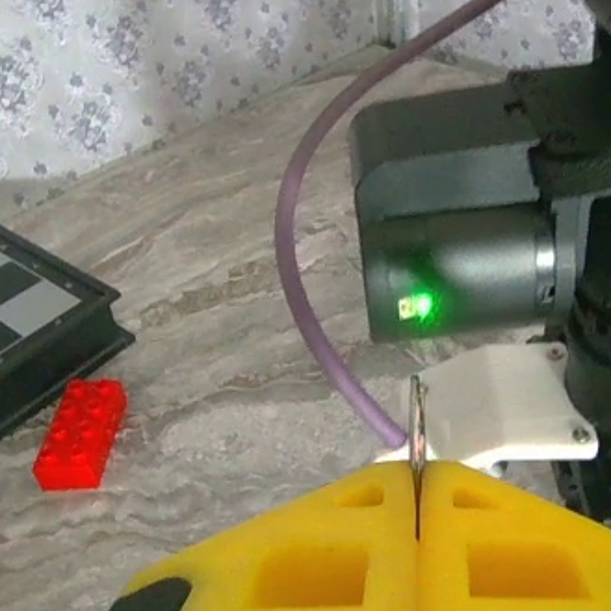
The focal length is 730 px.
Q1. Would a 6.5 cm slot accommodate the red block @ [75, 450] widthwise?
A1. yep

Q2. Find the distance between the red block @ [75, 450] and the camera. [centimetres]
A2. Its depth is about 39.6 cm.

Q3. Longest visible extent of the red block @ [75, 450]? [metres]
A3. Around 0.065 m, longest side.

